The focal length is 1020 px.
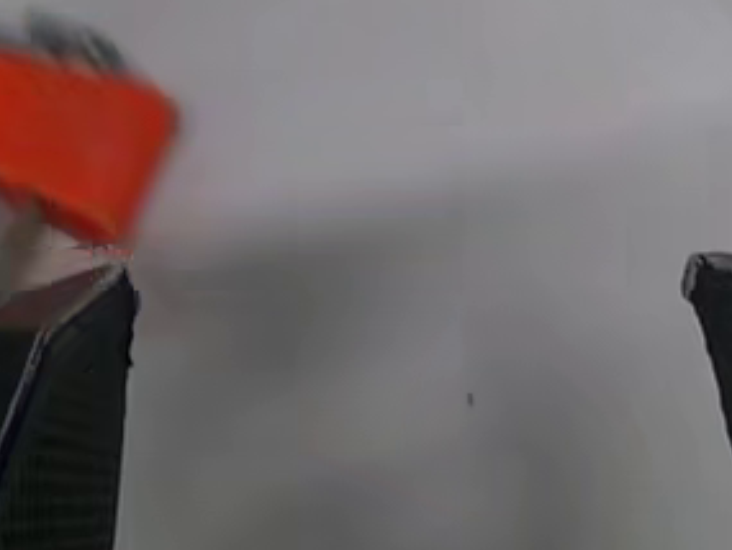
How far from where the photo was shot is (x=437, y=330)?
169 mm

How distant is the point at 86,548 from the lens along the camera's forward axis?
79mm

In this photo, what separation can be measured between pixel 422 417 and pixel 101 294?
0.255 feet

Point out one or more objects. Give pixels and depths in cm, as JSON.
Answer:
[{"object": "holder", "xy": [11, 129], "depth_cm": 15.7}]

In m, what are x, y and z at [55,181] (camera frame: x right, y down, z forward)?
(-0.049, -0.015, 0.155)

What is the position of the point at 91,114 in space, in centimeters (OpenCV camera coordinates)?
(-4.5, -2.6, 16.3)

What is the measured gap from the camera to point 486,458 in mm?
156

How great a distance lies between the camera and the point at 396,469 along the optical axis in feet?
0.497

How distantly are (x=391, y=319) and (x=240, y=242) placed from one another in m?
0.028

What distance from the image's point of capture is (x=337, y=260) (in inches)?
6.78

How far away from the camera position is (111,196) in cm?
15.8

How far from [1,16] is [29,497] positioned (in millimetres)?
135

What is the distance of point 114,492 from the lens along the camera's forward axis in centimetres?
9.0

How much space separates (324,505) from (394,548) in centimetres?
1.1

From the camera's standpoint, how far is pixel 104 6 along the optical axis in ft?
0.616
